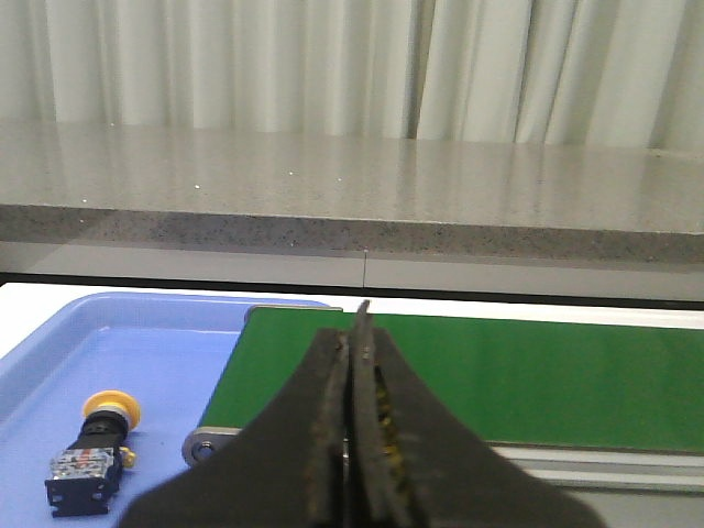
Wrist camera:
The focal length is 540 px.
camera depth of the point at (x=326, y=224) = 60 cm
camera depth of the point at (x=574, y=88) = 115 cm
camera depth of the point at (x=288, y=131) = 116 cm
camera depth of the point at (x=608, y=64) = 113 cm
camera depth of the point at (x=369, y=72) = 113 cm
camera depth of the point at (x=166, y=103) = 112 cm
